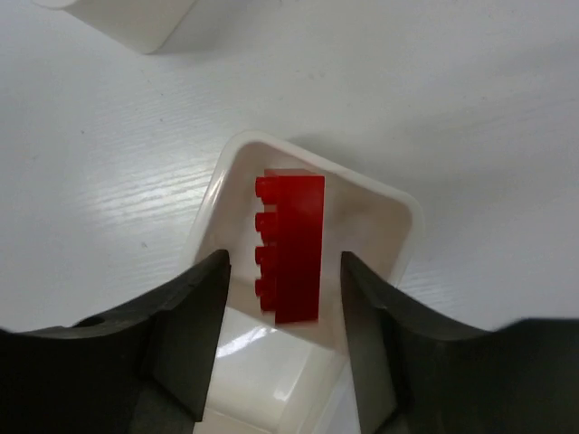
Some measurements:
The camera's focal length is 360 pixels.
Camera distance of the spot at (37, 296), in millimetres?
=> 229
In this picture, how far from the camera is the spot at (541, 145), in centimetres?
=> 21.9
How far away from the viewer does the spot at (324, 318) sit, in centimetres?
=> 20.8
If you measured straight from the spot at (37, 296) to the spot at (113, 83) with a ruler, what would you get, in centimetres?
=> 14.6
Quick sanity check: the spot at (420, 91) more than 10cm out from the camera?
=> Yep.
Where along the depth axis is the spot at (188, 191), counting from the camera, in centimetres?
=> 22.2
